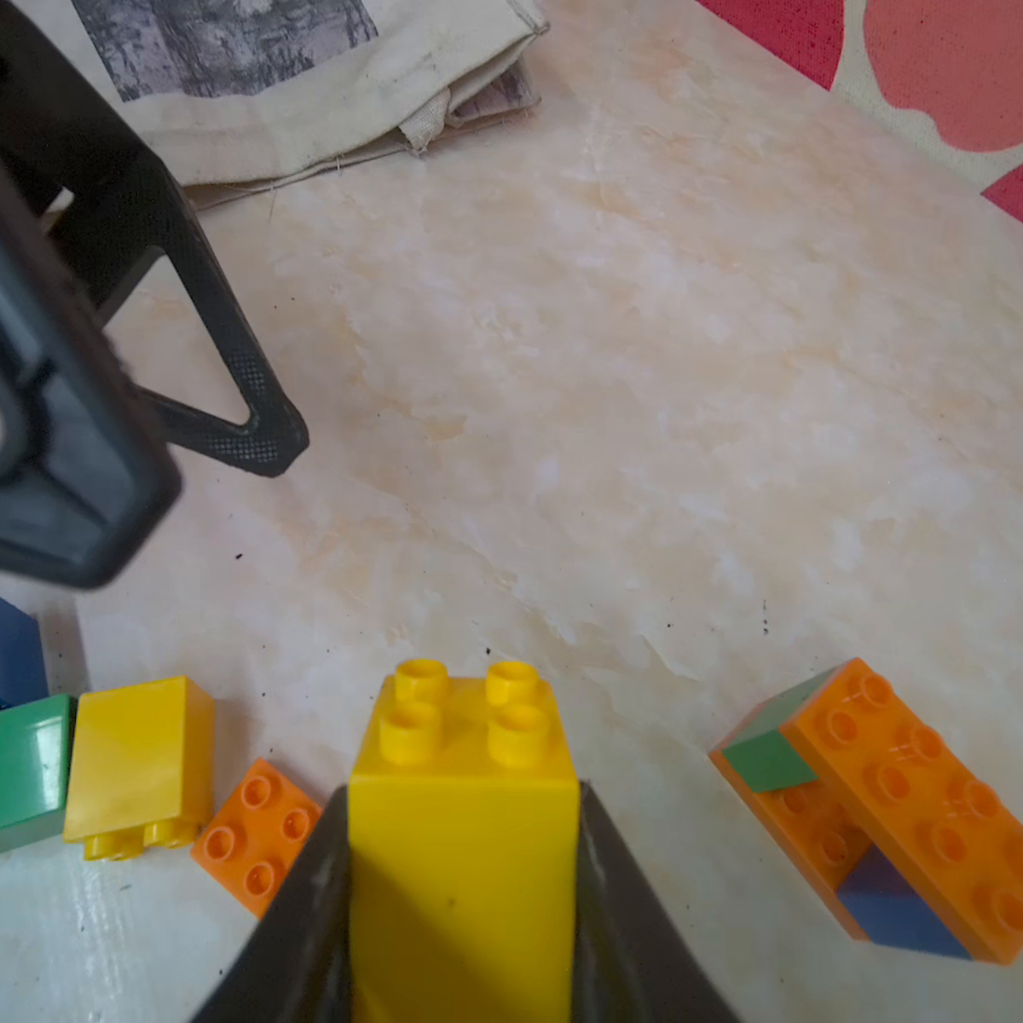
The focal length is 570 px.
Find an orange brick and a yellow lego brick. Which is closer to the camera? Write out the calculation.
Orange brick: pixel (249, 846), depth ~ 17.9 cm
Yellow lego brick: pixel (465, 794), depth ~ 7.5 cm
Compare the depths: 7.5 < 17.9
Closer: yellow lego brick
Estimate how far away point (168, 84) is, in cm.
32.2
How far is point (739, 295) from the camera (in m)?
0.336
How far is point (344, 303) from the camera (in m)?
0.311
